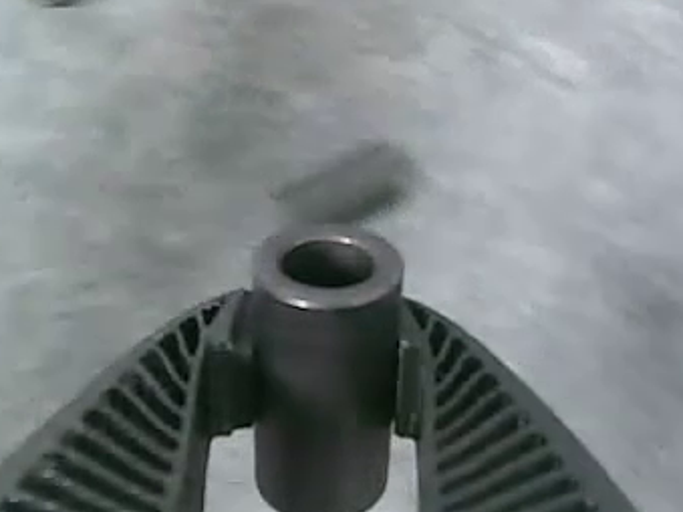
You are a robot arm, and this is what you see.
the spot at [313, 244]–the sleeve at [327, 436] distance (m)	0.03
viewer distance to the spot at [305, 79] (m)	0.28
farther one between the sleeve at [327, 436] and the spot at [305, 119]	spot at [305, 119]
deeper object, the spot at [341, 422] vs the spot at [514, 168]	spot at [514, 168]
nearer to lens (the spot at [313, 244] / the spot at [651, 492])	spot at [313, 244]
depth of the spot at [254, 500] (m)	0.25
